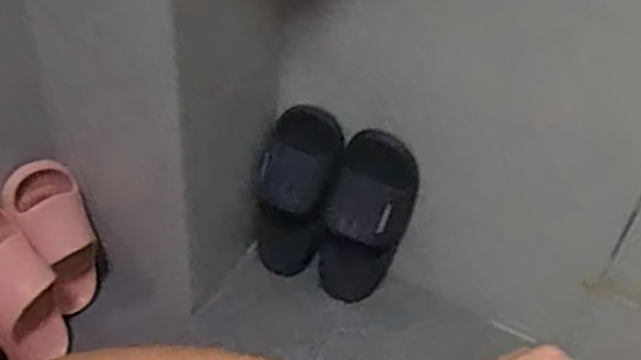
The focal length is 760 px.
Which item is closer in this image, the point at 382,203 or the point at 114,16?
the point at 114,16

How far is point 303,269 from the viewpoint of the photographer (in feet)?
3.543

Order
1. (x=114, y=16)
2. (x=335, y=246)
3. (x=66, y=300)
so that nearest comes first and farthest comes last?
(x=114, y=16)
(x=66, y=300)
(x=335, y=246)

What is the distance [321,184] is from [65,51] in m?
0.364

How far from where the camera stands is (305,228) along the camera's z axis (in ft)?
3.440

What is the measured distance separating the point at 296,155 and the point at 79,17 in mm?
323

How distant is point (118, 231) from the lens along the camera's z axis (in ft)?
3.516

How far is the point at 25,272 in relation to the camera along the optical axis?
0.926 m

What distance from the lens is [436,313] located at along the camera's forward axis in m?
1.056

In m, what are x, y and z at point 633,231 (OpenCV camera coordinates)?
(0.356, 0.059, 0.874)

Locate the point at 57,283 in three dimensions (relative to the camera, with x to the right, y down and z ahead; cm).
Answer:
(-33.1, 13.0, 94.3)

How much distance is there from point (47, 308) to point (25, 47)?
324 mm

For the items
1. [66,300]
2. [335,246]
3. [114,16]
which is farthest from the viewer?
[335,246]

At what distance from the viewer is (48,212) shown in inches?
37.64

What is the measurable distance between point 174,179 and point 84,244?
0.148 metres

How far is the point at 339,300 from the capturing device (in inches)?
42.88

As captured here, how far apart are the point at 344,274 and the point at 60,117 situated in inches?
17.22

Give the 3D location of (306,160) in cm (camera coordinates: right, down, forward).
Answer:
(-1.9, -2.5, 100.7)

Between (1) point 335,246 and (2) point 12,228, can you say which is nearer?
(2) point 12,228

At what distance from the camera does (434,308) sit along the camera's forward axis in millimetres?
1055

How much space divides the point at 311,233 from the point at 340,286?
91 millimetres

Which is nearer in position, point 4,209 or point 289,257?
point 4,209

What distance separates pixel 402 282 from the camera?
1.055 metres
